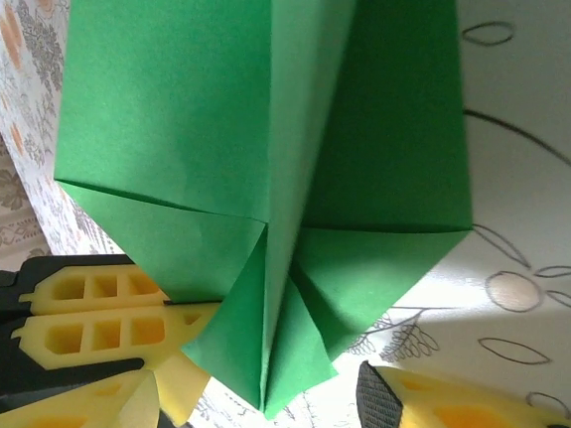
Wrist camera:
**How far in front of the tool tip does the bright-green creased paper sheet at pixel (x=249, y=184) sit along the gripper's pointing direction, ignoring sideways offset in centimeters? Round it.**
2 cm.

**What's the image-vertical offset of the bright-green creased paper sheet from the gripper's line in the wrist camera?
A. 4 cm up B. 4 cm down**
A

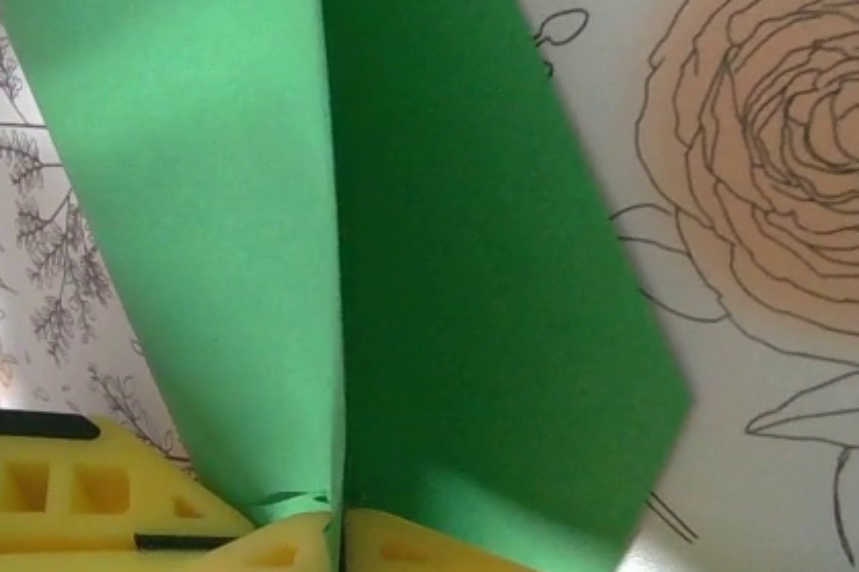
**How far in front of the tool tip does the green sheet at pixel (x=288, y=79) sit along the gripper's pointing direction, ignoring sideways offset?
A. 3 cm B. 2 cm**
A

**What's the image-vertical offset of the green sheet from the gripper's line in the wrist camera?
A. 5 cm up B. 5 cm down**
A

